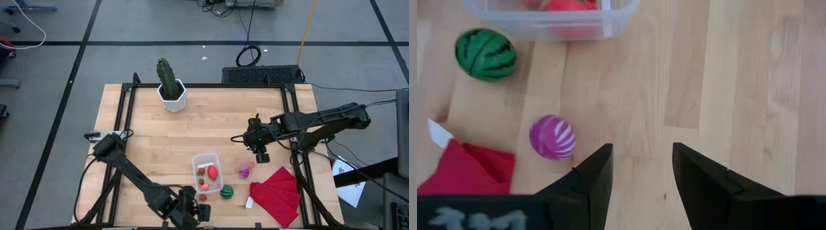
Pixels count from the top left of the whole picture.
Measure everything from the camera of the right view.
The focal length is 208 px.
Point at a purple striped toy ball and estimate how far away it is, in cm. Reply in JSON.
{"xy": [552, 136], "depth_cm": 22.3}
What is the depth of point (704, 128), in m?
0.280
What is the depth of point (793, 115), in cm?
28.6
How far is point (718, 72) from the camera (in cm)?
28.8
